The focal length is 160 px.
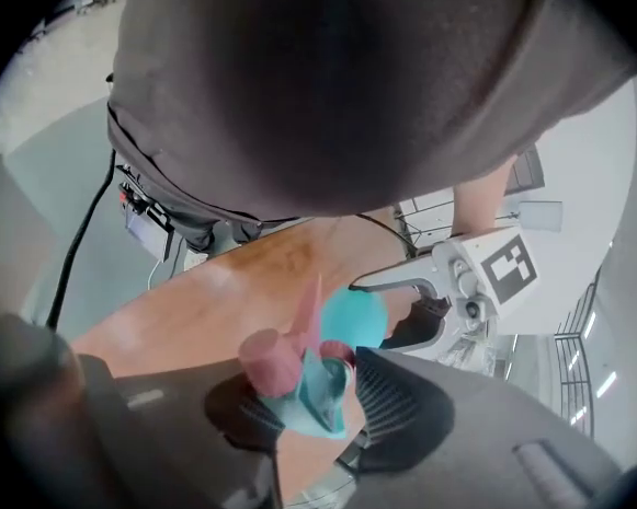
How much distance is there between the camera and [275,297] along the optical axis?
0.29 m

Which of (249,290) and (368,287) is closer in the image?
(368,287)

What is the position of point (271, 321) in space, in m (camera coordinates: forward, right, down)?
(0.276, -0.084, 0.117)

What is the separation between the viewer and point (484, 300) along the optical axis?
0.11m

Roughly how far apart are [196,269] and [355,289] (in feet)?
0.76

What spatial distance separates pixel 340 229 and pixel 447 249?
284 millimetres

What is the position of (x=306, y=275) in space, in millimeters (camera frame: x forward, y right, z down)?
(335, -25, 42)

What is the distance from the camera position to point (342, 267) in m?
0.40

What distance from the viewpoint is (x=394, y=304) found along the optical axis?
0.50 meters

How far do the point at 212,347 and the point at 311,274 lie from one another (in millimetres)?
224

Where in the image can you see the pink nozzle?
[268,362]

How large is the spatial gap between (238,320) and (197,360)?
0.299 feet

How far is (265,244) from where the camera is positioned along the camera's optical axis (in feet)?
0.97

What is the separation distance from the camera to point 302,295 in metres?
0.32

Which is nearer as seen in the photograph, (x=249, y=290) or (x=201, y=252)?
(x=249, y=290)

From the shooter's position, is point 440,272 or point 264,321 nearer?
point 440,272

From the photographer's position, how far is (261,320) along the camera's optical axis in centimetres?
26.7

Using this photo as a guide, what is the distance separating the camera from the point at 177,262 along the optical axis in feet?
2.30

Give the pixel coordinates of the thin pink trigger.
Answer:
(307, 305)
